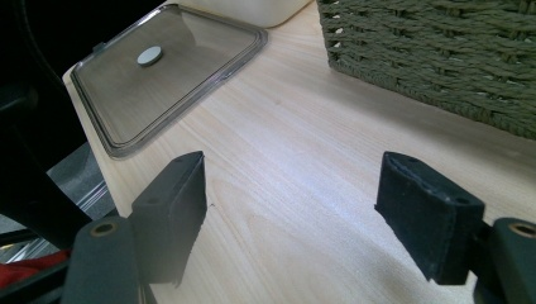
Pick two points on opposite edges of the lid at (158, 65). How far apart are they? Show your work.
True size ≈ 20.2 cm
Endpoints: (91, 119), (219, 17)
Size in the image = √((219 − 91)² + (119 − 17)²) = 164 px
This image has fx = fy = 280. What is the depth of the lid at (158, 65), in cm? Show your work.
Distance = focal length × true size ÷ size in the image = 280 × 20.2 ÷ 164 = 34.5 cm
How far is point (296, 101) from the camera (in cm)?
21.7
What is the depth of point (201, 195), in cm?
9.8
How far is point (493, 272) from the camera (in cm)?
6.0
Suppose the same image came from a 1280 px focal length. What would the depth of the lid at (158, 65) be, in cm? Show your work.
Distance = focal length × true size ÷ size in the image = 1280 × 20.2 ÷ 164 = 157.7 cm
